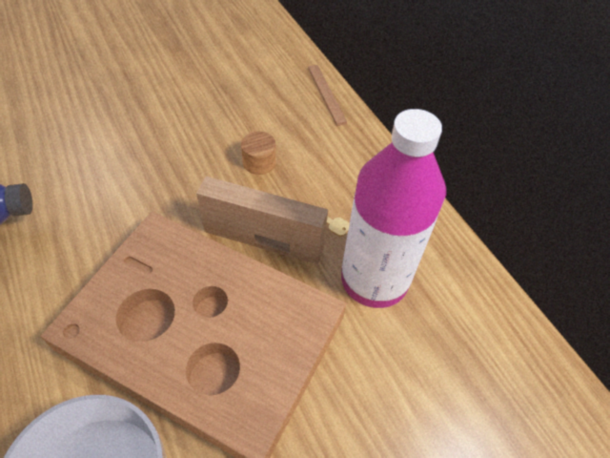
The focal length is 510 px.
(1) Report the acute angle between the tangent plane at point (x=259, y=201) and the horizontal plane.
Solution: 0 deg.
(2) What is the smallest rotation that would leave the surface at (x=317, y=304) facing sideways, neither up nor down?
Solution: 90 deg.
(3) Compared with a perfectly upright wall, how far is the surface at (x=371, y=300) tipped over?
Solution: 0 deg.
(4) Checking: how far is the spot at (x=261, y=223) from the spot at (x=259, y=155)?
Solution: 4 in.
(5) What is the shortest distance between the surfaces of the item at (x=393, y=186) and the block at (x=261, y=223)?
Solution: 1 in.
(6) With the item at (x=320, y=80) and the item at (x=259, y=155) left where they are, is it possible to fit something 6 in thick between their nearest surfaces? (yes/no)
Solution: No.
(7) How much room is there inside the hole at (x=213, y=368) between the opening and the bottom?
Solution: 1 in.
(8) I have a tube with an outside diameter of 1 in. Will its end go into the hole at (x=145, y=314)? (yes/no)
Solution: Yes.
